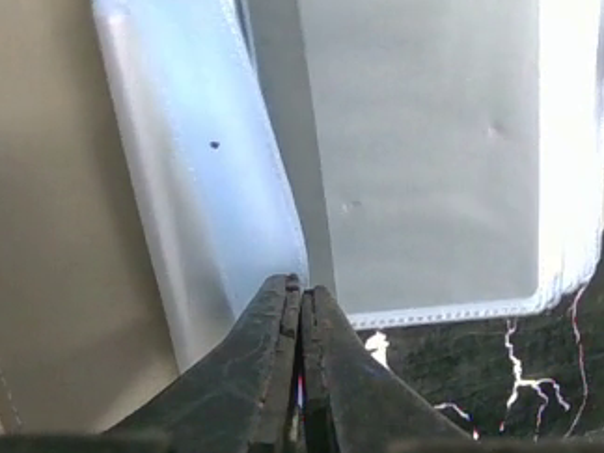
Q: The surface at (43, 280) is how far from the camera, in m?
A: 0.139 m
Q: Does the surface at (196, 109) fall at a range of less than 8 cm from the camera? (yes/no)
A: No
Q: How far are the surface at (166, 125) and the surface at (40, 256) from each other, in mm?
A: 35 mm
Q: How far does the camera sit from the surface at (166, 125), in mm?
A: 122 mm
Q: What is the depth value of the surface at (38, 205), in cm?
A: 13.2 cm
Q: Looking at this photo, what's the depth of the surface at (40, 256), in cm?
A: 13.7 cm
